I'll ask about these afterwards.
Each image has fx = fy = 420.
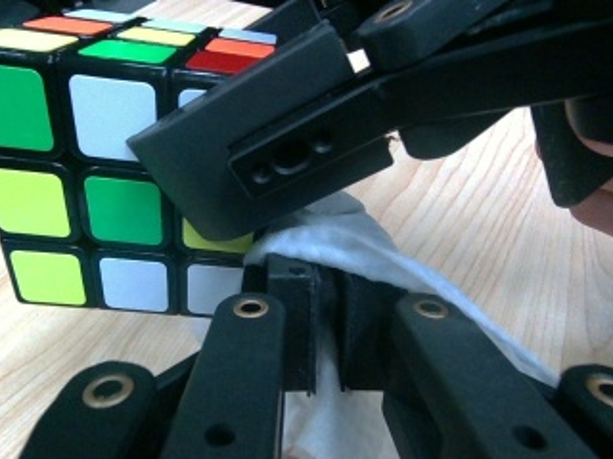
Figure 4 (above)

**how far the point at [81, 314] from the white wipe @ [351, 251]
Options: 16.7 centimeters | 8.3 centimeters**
16.7 centimeters

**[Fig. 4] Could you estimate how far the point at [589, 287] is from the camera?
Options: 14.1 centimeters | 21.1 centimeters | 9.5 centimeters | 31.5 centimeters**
21.1 centimeters

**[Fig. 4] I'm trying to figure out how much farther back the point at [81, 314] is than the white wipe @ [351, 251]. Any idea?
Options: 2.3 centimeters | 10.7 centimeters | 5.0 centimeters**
10.7 centimeters

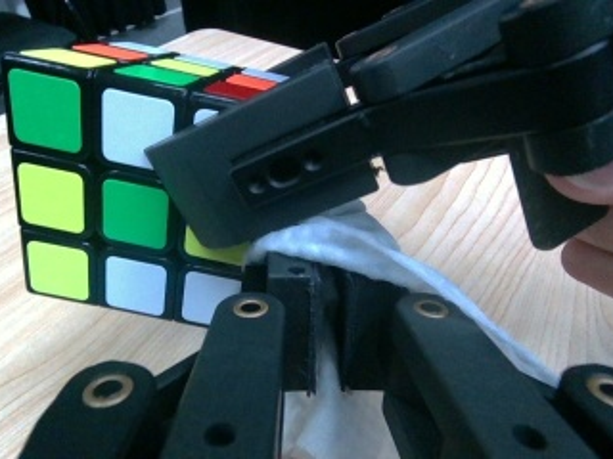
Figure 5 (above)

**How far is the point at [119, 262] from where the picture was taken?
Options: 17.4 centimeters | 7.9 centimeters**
7.9 centimeters

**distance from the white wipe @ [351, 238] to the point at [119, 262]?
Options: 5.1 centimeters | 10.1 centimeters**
5.1 centimeters

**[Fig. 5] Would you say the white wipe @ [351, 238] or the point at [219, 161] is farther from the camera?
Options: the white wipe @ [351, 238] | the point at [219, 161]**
the white wipe @ [351, 238]

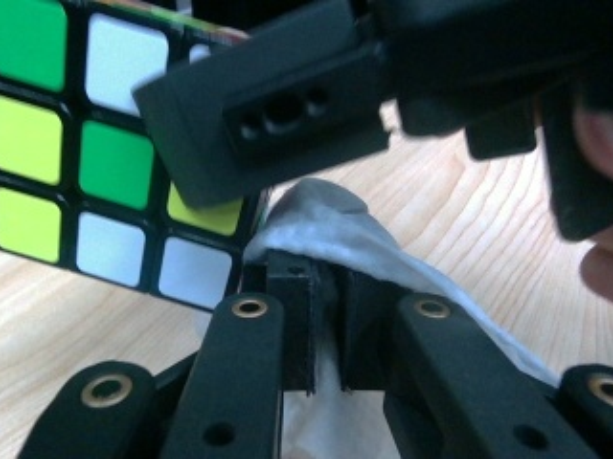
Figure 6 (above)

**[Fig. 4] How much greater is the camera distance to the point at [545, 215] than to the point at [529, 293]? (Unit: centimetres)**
3.4 centimeters

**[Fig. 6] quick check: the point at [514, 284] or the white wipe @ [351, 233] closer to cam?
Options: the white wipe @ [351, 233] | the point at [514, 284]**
the white wipe @ [351, 233]

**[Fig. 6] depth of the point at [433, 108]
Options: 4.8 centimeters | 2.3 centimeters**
4.8 centimeters

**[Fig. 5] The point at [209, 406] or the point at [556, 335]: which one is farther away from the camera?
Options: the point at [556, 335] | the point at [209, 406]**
the point at [556, 335]

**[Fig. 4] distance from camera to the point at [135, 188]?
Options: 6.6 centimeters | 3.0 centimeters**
6.6 centimeters

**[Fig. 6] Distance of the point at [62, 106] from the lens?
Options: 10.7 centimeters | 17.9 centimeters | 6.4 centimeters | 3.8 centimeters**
6.4 centimeters

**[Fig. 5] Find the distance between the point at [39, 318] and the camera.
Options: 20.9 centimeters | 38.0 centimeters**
20.9 centimeters

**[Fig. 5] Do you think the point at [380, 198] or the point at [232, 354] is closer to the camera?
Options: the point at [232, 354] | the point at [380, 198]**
the point at [232, 354]

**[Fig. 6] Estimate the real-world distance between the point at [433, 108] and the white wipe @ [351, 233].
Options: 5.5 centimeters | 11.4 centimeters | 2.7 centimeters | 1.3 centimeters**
5.5 centimeters

